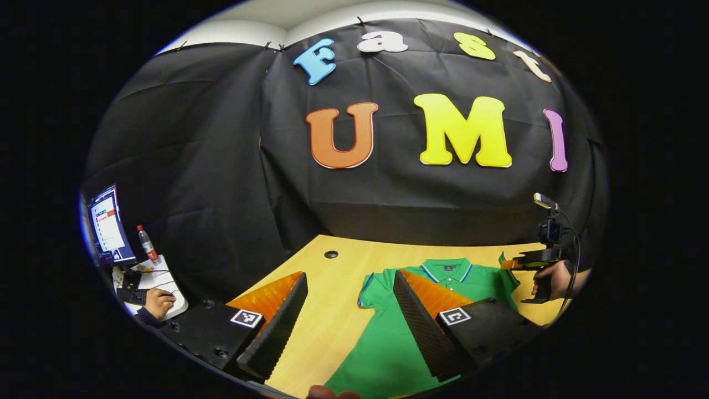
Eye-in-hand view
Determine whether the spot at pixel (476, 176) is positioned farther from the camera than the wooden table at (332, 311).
yes
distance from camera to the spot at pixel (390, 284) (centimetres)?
approximately 43.1 cm
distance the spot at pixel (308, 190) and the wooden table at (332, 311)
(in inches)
approximately 21.7 in
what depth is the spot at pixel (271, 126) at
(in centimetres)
approximately 69.5 cm
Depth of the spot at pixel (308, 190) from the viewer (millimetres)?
approximately 748 mm
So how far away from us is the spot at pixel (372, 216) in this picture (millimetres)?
approximately 676 mm
